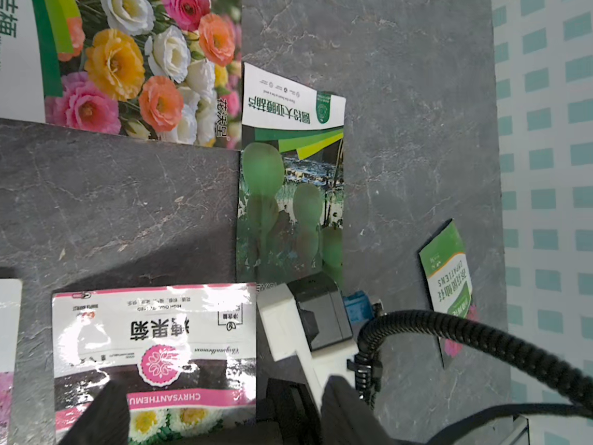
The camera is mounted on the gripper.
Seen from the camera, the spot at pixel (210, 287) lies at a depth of 20.4 cm.
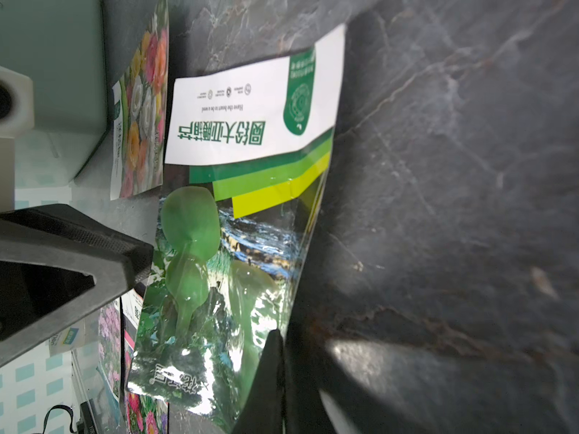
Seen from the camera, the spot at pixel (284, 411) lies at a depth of 7.2 cm.
